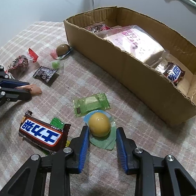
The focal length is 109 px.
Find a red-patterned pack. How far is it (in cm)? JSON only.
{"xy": [99, 27], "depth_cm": 17.3}
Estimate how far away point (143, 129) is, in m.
0.131
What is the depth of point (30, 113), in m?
0.129
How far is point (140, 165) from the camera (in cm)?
6.3
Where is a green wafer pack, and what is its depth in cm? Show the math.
Location: (91, 103)
Edge pixels: (74, 108), (107, 100)
Size in the image = sqrt((107 - 74)^2 + (108 - 100)^2) = 34 px
Real size ≈ 4.7 cm
Distance = focal length * real size / size in the image = 109 * 4.7 / 34 = 15.1 cm
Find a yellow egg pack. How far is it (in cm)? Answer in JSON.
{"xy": [99, 124], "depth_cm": 11.4}
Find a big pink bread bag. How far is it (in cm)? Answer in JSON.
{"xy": [134, 42], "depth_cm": 14.6}
